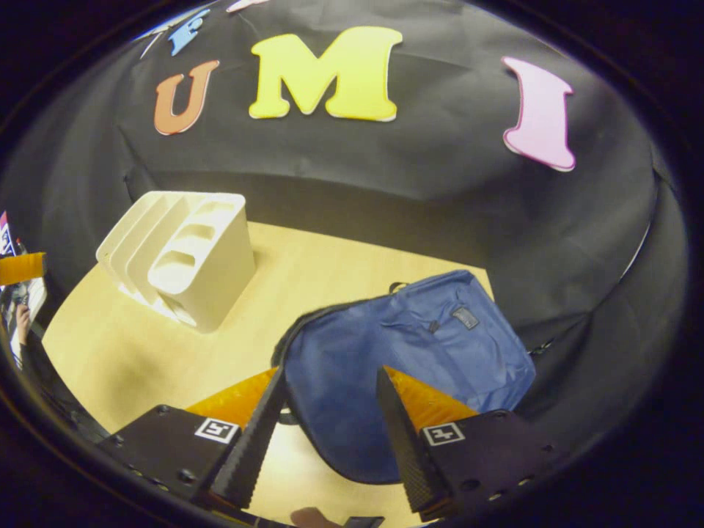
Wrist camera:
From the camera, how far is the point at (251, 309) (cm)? 43.6 centimeters
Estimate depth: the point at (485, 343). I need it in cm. 32.9 centimeters
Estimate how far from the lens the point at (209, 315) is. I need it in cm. 36.2 centimeters
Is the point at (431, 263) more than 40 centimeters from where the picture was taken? yes
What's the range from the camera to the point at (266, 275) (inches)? 20.2 inches
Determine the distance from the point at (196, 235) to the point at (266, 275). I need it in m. 0.189 meters
